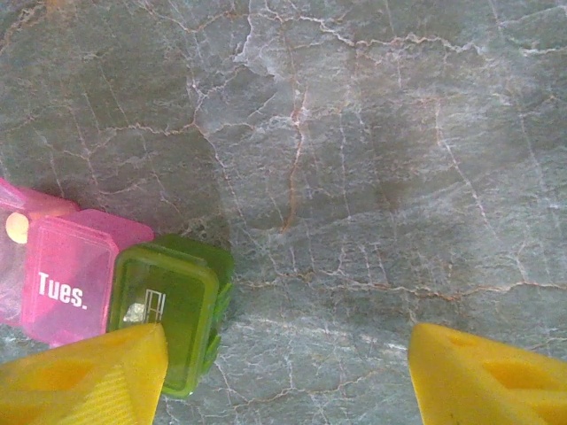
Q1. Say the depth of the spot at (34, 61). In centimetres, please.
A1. 11.3 centimetres

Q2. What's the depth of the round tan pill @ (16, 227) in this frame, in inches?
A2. 4.1 inches

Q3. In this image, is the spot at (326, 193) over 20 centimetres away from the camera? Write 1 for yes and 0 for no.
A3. 0

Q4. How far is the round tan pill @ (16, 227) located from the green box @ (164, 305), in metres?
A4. 0.056 metres

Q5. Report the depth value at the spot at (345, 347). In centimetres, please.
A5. 11.0 centimetres

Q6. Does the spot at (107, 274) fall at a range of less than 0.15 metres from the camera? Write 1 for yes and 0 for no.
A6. 1

